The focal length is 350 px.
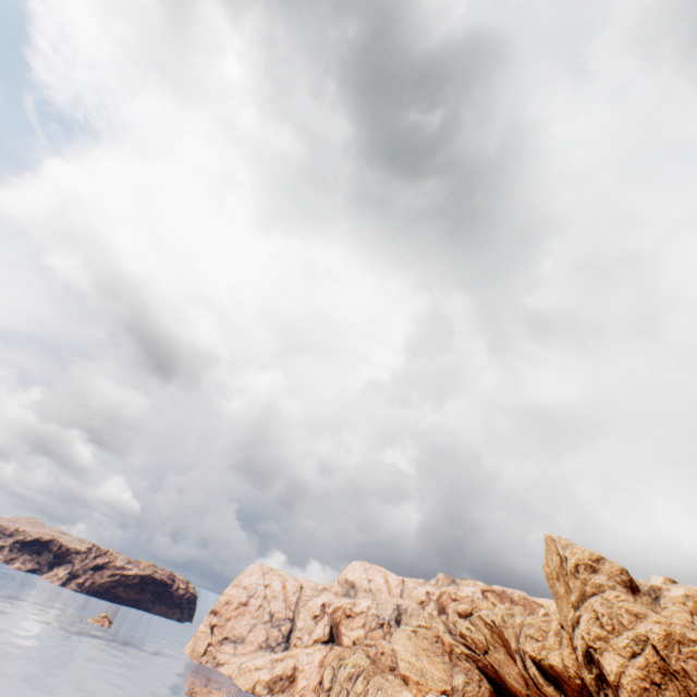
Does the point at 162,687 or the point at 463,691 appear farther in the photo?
the point at 463,691

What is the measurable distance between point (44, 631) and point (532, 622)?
10666cm

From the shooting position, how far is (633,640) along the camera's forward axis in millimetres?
45875

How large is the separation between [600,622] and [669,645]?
7531 millimetres

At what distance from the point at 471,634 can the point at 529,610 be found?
14554mm

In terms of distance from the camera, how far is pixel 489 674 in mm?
76812

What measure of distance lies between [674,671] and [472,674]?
50553mm

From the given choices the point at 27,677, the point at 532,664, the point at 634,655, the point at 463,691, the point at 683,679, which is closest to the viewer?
the point at 683,679

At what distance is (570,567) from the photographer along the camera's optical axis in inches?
2296

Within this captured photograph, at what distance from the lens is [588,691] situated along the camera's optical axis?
57.8 metres

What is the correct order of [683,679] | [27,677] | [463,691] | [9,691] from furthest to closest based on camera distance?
[463,691]
[27,677]
[9,691]
[683,679]

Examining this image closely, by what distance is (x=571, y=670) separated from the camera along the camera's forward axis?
59094 mm

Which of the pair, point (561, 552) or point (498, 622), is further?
point (498, 622)

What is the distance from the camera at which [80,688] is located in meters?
58.7

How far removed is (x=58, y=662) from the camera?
65.6 m

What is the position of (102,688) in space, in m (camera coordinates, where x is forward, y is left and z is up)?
(61.66, 43.45, -60.21)

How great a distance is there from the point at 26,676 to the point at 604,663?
285 feet

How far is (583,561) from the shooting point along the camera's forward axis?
57969 millimetres

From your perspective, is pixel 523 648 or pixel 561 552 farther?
pixel 523 648

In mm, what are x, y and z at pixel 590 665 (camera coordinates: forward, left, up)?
(48344, -33614, -44038)

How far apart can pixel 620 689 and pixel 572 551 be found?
2001 centimetres

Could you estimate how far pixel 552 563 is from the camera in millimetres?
65188

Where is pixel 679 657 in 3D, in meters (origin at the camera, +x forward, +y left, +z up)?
(41.97, -39.80, -37.18)
